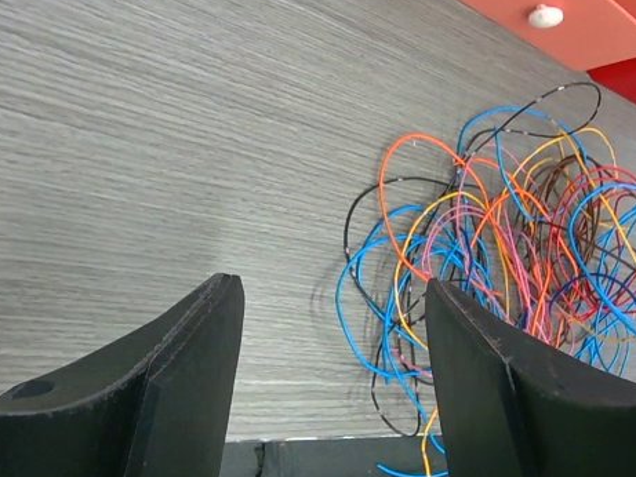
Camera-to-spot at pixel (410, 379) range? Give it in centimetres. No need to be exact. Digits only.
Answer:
32
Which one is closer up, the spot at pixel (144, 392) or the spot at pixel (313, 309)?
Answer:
spot at pixel (144, 392)
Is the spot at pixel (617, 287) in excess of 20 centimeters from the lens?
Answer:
yep
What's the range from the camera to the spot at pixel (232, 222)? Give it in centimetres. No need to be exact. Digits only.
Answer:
26
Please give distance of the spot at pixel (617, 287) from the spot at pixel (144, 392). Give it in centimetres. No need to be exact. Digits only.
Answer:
45
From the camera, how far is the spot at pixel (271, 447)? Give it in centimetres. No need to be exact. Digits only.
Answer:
29
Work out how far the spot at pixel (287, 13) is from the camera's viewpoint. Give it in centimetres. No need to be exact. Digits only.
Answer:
28
